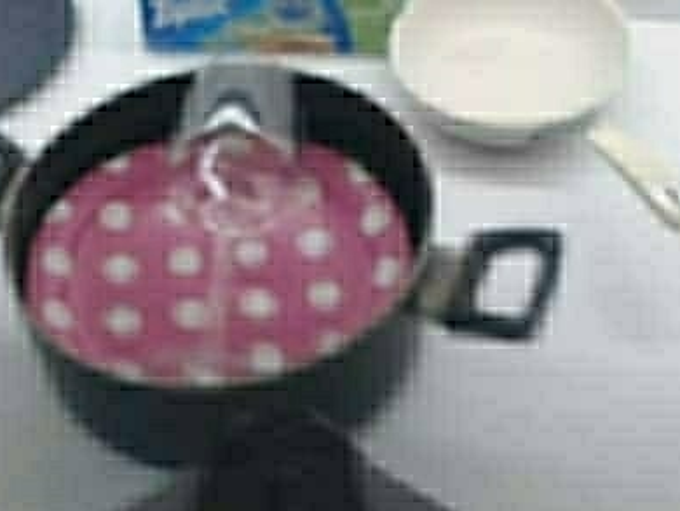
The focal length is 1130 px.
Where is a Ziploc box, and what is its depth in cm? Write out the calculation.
Position in the image: (340, 34)
Endpoints: (143, 27), (389, 27)
Apparent span = 389 − 143 = 246 px
True span ≈ 17.7 cm
Distance = focal length × true span ÷ apparent span = 1130 × 17.7 ÷ 246 = 81.3 cm
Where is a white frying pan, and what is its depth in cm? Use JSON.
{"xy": [506, 70], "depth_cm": 78.9}
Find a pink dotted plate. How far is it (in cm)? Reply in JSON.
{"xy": [170, 283], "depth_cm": 62.8}
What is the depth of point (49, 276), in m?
0.632
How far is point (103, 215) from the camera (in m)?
0.661
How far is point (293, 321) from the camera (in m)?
0.624
